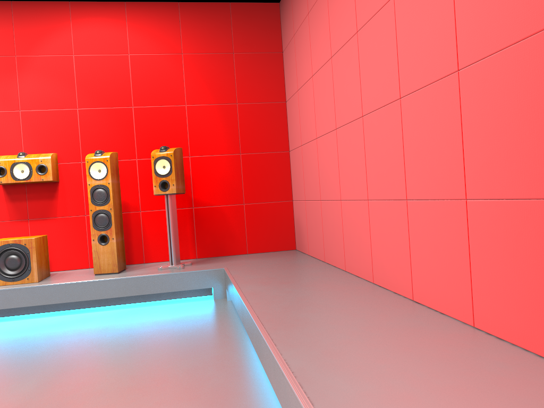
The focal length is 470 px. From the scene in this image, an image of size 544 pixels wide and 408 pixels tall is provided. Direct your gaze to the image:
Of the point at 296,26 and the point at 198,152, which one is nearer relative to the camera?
the point at 296,26

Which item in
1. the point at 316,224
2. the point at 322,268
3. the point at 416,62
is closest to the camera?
the point at 416,62

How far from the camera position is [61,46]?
4.37 meters

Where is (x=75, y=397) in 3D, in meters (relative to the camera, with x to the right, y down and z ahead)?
(-0.86, 0.84, 2.06)

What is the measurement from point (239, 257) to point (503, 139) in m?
3.15

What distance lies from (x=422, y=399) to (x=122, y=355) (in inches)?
72.3

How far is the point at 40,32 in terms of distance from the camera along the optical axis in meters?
4.34

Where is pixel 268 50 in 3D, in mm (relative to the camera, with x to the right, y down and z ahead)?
(-40, -1542, 4724)

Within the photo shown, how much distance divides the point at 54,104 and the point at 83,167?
628 mm

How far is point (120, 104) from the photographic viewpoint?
14.7 ft

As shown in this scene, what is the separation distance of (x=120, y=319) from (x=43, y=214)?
1571mm

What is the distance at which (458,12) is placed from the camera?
1.79m

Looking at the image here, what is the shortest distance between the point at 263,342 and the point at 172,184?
92.8 inches

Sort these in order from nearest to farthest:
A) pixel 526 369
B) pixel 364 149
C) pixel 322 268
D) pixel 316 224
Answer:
1. pixel 526 369
2. pixel 364 149
3. pixel 322 268
4. pixel 316 224

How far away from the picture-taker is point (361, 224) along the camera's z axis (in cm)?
295

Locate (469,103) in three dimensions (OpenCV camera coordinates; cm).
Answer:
(74, -38, 177)

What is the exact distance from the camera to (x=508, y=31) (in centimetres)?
153

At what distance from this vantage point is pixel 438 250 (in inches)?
81.2

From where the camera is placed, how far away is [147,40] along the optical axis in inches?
178

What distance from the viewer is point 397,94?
2342 millimetres

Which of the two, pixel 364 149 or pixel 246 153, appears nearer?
pixel 364 149

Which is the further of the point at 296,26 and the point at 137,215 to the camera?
the point at 137,215

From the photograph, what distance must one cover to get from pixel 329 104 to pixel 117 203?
6.56ft
